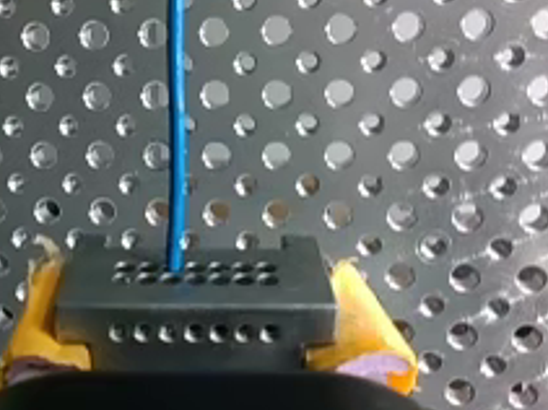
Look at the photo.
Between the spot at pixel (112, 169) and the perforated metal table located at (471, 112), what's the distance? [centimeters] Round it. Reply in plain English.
About 12 centimetres.
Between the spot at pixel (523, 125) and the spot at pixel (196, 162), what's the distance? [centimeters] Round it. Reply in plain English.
About 10 centimetres.
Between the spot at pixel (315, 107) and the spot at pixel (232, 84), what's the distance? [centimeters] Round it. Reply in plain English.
About 3 centimetres.
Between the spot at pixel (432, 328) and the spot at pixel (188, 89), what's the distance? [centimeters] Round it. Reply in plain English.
About 11 centimetres.
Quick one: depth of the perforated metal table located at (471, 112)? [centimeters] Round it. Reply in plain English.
Maybe 25 centimetres.
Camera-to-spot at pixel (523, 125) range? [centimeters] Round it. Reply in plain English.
Looks like 25 centimetres.
